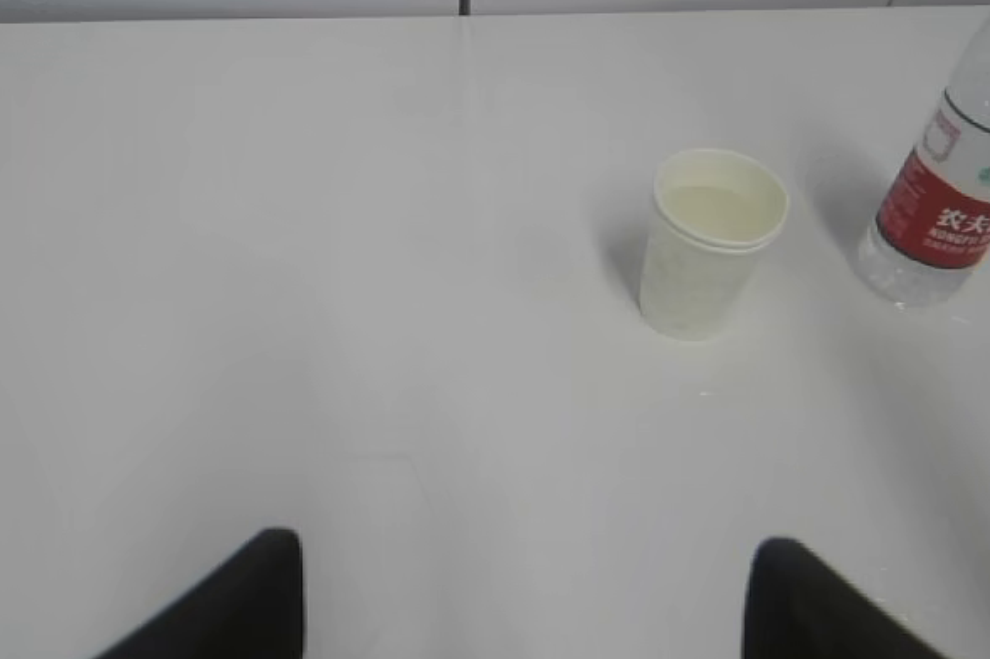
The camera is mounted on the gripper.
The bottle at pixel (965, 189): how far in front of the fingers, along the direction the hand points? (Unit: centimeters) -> The bottle at pixel (965, 189) is 33.0 cm ahead.
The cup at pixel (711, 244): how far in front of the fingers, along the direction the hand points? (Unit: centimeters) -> The cup at pixel (711, 244) is 30.0 cm ahead.
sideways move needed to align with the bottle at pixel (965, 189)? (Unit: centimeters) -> 22.3 cm to the right to line up with the bottle at pixel (965, 189).
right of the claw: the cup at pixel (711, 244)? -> Yep.
